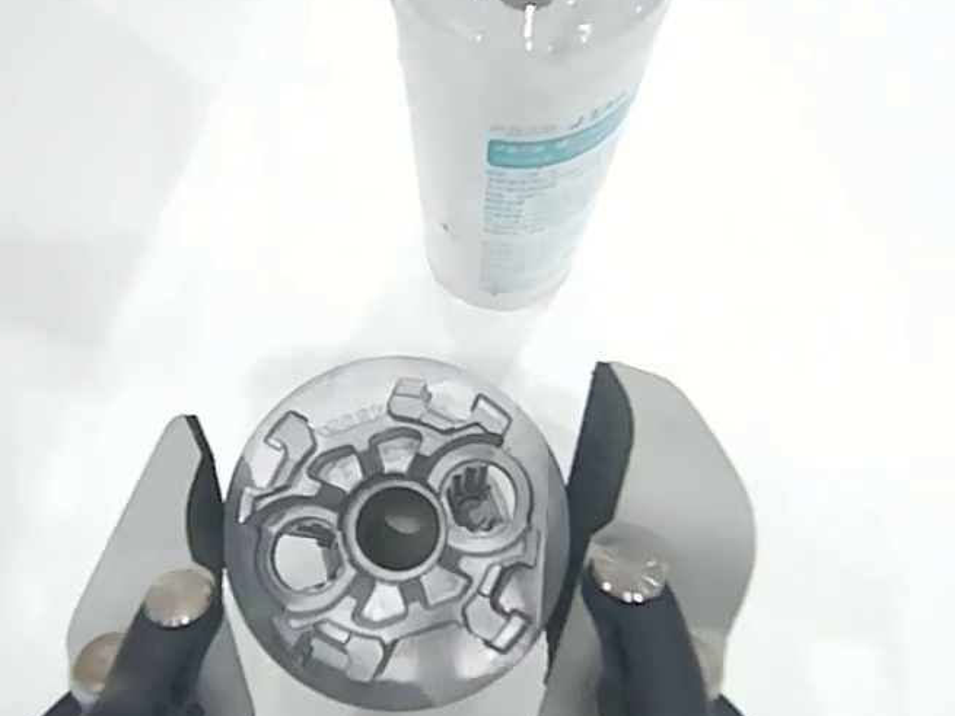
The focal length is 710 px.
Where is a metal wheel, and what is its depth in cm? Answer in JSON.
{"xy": [392, 528], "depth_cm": 10.6}
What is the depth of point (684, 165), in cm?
18.0
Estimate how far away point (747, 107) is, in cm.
18.1
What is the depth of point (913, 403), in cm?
16.5
